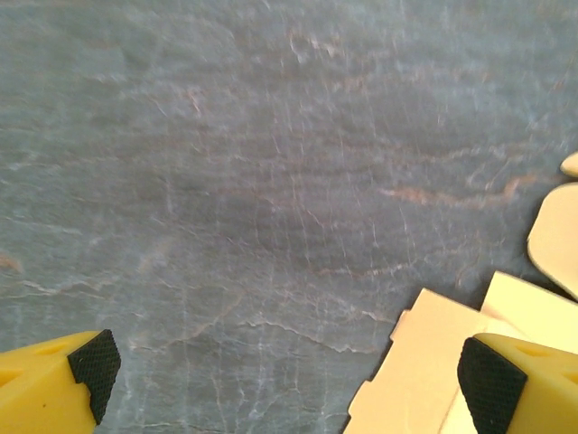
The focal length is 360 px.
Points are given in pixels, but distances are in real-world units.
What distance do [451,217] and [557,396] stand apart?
0.606 feet

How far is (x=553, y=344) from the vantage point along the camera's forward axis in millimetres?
193

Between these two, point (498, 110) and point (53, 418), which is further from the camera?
point (498, 110)

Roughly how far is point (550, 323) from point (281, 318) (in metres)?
0.151

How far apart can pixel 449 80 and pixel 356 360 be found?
220 millimetres

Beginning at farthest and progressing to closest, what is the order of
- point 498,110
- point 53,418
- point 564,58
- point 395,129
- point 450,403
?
point 564,58, point 498,110, point 395,129, point 450,403, point 53,418

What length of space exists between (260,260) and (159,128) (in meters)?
0.103

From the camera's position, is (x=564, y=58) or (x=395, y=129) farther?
(x=564, y=58)

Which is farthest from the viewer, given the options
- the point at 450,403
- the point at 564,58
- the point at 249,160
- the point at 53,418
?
the point at 564,58

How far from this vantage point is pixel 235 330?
188 mm

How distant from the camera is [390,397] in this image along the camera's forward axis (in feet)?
0.603

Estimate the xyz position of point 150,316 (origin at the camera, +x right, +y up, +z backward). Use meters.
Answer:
(-0.069, -0.051, -0.183)

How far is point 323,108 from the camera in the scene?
245 mm

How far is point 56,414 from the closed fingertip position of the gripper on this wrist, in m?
0.053

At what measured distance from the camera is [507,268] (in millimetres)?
228

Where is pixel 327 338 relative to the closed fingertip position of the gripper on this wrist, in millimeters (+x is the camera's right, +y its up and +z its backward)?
(22, -31, -101)

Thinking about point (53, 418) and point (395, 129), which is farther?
point (395, 129)

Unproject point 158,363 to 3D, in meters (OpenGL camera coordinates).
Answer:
(-0.063, -0.073, -0.177)

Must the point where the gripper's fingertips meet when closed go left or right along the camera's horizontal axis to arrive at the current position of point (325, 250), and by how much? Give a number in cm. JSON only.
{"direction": "right", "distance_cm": 2.3}

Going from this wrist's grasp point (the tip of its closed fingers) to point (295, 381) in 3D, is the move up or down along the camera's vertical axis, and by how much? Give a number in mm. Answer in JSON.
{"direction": "down", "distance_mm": 51}

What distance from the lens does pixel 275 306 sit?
19.5 cm

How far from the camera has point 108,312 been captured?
0.180m

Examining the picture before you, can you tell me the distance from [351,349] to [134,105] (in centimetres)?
19.5

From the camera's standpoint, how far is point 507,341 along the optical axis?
0.082 metres

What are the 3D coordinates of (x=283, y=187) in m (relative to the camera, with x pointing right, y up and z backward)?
(-0.001, 0.019, -0.220)

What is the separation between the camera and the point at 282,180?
22.1 cm

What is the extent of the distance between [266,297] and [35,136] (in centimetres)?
16.3
